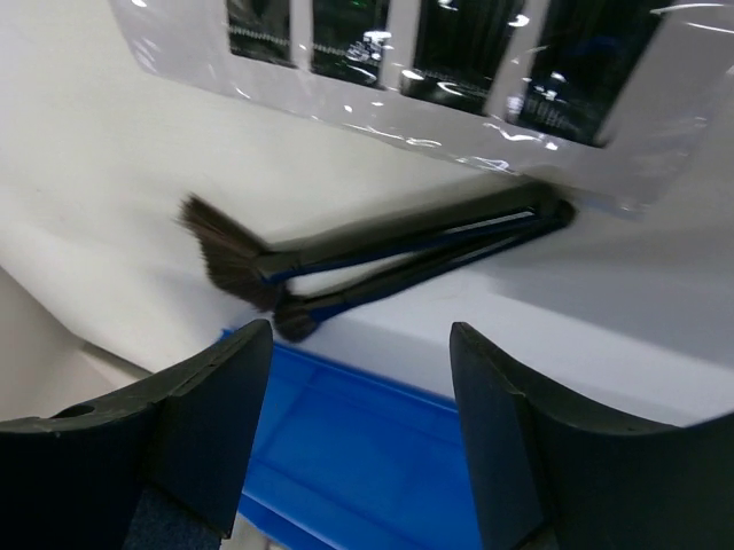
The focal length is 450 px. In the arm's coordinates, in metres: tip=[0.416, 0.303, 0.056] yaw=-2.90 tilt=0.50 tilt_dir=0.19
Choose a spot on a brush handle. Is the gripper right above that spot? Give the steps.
Brush handle: at (516, 206)
Going straight down, the gripper lands at: (402, 267)
Gap right in the image ≈ 0.034 m
Gap up in the image ≈ 0.044 m
Image right, in the arm's axes = (cos(yaw), sin(yaw)) = (cos(-2.90), sin(-2.90)) = (-0.971, -0.239)
Image up, in the arm's axes = (-sin(yaw), cos(yaw)) = (0.239, -0.971)
Move = gap right × image right + gap up × image up = 0.034 × (-0.971, -0.239) + 0.044 × (0.239, -0.971) = (-0.022, -0.051) m
Goal = tip + move = (0.416, 0.303) + (-0.022, -0.051) = (0.394, 0.252) m
Distance to move = √((-0.022)² + (-0.051)²) = 0.056 m
Lined up (within 0.02 m)? 0.056 ≥ 0.02, so no
